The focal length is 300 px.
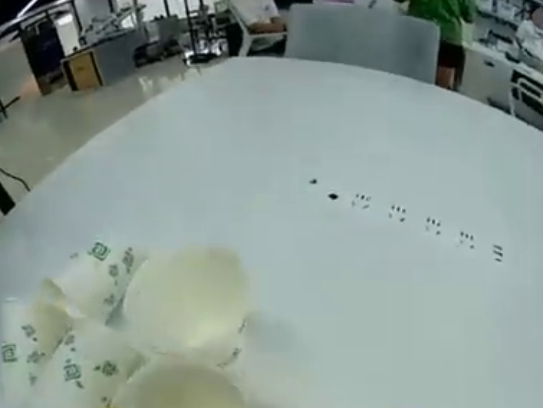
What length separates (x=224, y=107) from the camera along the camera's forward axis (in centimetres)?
56.1

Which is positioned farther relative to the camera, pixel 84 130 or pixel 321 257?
pixel 84 130

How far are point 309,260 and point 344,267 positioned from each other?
3.2 cm

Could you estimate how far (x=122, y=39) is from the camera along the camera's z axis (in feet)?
12.173

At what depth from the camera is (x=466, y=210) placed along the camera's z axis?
1.031 ft

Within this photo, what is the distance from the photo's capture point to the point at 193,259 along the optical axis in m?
0.174

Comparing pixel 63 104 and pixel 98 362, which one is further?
pixel 63 104

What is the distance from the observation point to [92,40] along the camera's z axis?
142.81 inches

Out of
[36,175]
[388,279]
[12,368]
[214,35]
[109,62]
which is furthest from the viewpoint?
[214,35]

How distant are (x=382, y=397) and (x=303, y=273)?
0.125 m

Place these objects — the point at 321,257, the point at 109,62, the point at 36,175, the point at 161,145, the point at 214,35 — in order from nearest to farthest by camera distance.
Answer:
1. the point at 321,257
2. the point at 161,145
3. the point at 36,175
4. the point at 109,62
5. the point at 214,35

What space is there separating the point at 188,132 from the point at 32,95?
245.70 inches

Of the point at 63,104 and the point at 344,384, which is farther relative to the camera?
the point at 63,104

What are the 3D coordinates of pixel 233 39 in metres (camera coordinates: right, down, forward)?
(-0.439, -2.150, 3.459)

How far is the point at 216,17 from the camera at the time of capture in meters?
3.989

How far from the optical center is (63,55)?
13.089ft

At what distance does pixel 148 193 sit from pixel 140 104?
293.6 cm

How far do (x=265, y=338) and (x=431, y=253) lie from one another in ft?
0.600

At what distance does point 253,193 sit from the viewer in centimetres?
34.8

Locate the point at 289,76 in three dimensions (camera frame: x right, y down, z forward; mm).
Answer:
(46, -312, 689)

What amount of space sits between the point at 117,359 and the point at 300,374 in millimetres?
132

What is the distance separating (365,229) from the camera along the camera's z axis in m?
0.296

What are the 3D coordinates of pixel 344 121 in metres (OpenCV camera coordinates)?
(0.120, -0.141, 0.483)
